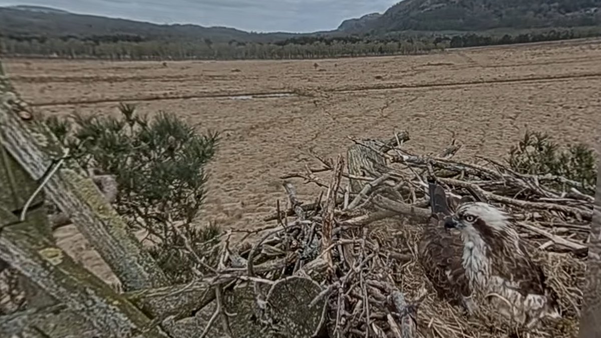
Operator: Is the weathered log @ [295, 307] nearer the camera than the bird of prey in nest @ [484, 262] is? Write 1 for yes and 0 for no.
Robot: 1
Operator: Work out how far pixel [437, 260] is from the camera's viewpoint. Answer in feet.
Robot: Roughly 5.3 feet.
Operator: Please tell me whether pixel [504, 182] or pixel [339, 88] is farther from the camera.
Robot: Pixel [504, 182] is farther.
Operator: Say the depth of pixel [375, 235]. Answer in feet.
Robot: 5.4 feet, roughly.
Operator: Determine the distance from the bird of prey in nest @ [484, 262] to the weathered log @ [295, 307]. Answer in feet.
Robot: Roughly 1.8 feet.
